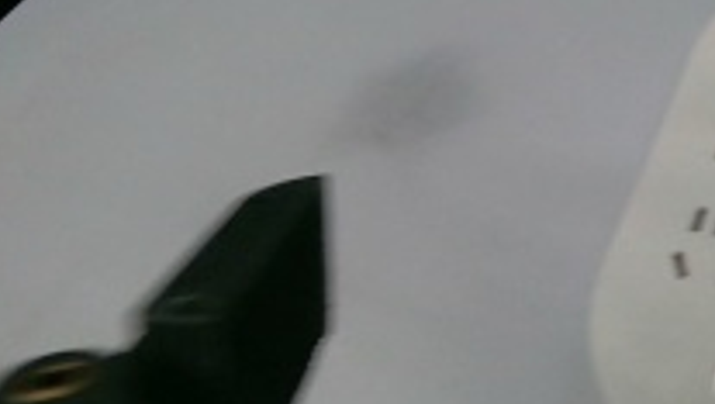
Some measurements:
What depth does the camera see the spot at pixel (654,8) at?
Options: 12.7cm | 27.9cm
27.9cm
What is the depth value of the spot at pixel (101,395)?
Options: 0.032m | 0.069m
0.069m
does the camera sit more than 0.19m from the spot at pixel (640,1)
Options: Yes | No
Yes
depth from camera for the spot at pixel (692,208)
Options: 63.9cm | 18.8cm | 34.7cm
18.8cm
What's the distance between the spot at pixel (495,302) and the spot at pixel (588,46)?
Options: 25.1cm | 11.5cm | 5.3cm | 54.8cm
11.5cm
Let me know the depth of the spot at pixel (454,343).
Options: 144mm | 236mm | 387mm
236mm
